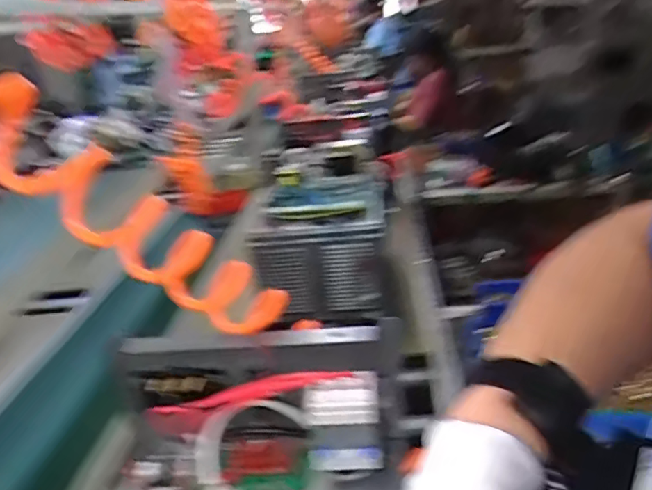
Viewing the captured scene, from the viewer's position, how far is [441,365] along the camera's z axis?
125.8 cm

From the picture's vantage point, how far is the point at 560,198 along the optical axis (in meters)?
2.01

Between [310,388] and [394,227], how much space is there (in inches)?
46.34

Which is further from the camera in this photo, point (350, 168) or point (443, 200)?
point (443, 200)

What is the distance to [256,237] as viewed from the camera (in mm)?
1177

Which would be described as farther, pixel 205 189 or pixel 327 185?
pixel 205 189

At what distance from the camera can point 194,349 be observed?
53.0cm

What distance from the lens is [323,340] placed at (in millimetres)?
512

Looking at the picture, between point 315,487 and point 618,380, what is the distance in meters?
0.32

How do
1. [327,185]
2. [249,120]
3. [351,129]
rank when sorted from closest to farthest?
[327,185]
[351,129]
[249,120]

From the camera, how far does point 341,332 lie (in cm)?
51.0

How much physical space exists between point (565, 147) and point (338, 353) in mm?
1997

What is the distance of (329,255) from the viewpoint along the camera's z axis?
1183mm

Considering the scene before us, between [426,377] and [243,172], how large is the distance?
1.81m

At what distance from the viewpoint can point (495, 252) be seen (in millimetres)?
2264

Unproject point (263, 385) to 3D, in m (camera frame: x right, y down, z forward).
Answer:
(-0.055, 0.124, 0.488)

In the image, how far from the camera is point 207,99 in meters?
2.07

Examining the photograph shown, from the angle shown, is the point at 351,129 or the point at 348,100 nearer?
the point at 351,129

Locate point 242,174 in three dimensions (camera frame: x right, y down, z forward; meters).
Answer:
(-0.412, -0.350, 2.748)

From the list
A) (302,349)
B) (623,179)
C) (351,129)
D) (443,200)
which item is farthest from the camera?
(443,200)

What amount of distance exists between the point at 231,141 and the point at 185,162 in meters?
1.12

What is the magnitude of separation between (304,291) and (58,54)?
1.22m

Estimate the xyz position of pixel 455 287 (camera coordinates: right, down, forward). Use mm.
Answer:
(506, 167, 2164)
